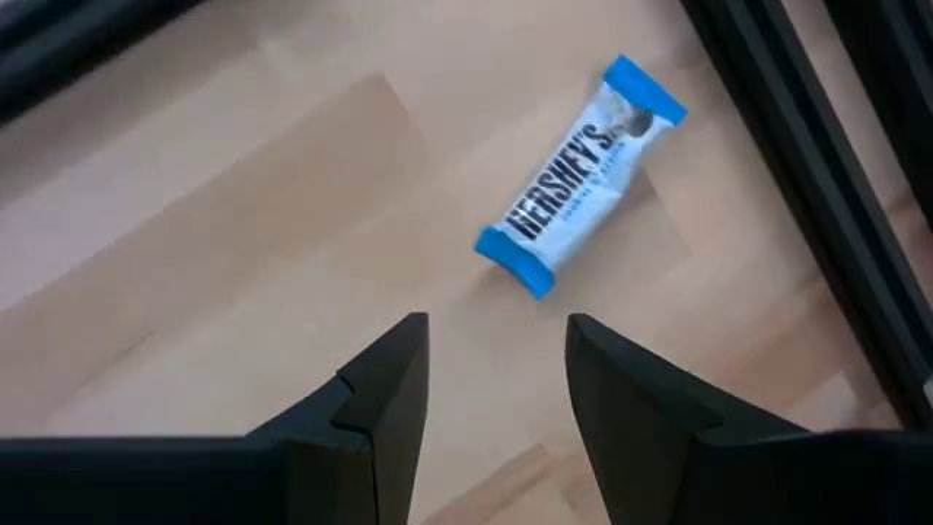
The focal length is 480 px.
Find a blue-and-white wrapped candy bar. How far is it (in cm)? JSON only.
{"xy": [579, 174], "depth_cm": 18.2}
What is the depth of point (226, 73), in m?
0.176
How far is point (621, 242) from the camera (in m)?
0.199
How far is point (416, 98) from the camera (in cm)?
18.4
